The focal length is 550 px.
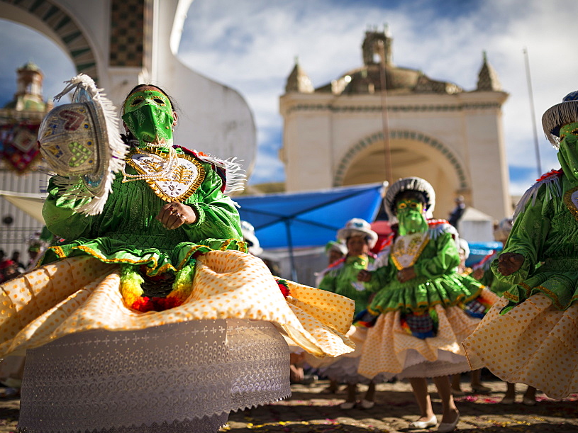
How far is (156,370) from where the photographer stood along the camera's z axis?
2.26 metres

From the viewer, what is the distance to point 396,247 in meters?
4.84

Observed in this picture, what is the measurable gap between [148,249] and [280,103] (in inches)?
671

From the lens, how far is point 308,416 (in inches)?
194

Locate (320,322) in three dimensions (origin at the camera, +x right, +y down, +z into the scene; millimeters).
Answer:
(154, 518, 2680)

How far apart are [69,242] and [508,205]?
17.9 m

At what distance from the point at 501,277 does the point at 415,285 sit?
5.21 feet

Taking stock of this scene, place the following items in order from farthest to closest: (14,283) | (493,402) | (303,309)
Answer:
(493,402) → (303,309) → (14,283)

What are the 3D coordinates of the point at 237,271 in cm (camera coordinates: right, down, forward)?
(-23, 24, 244)

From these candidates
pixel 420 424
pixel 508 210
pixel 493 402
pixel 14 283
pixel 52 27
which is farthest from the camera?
pixel 508 210

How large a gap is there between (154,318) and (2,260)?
8.66 meters

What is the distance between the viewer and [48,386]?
89.3 inches

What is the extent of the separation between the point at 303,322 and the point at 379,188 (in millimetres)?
7920

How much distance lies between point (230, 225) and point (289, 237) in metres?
7.01

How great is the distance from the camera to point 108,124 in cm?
237

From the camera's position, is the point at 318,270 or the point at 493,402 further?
the point at 318,270

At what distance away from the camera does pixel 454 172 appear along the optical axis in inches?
750

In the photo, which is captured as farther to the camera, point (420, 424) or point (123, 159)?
point (420, 424)

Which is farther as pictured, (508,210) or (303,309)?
(508,210)

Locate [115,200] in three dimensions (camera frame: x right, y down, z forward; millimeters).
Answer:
(-901, -82, 2879)

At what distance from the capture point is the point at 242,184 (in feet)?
11.3

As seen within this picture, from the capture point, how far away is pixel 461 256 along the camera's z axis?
602 cm

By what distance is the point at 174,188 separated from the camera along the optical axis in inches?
116
